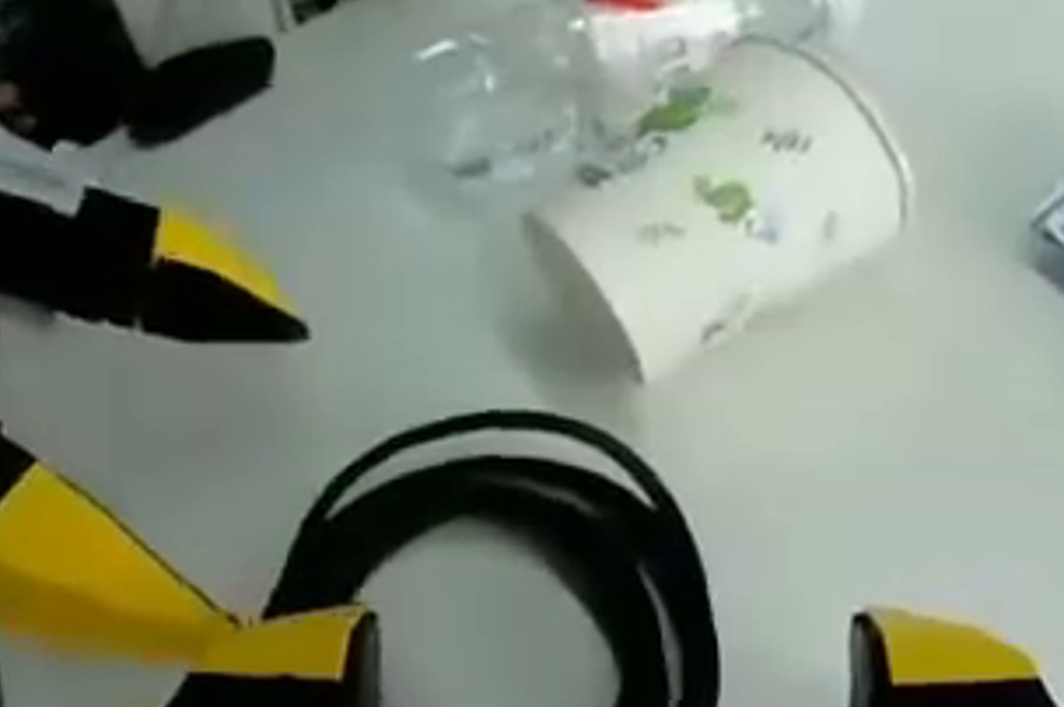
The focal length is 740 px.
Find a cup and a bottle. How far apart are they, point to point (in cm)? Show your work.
Cup: pixel (747, 187), depth ≈ 16.5 cm
Bottle: pixel (551, 82), depth ≈ 24.3 cm
Offset in the image plane ≈ 6.8 cm
Depth offset = 24.3 - 16.5 = 7.8 cm
Total distance = √(offset in the image plane² + depth offset²) = √(6.8² + 7.8²) = 10.3 cm
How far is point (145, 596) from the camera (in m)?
0.10
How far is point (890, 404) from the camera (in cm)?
17.6
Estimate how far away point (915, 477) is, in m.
0.16
